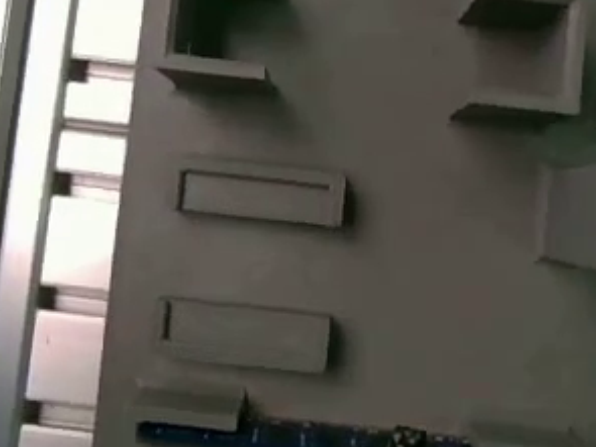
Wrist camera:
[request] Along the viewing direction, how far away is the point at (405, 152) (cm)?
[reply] About 27.0 cm from the camera.
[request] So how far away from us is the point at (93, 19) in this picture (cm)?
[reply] It's about 27.7 cm away.
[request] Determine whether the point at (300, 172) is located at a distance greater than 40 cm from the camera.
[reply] nope
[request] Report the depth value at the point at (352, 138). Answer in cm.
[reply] It's 27.0 cm away.
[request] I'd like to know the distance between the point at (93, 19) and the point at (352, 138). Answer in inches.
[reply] Around 3.9 in, point to point.
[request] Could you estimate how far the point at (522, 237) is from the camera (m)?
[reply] Roughly 0.270 m from the viewpoint.
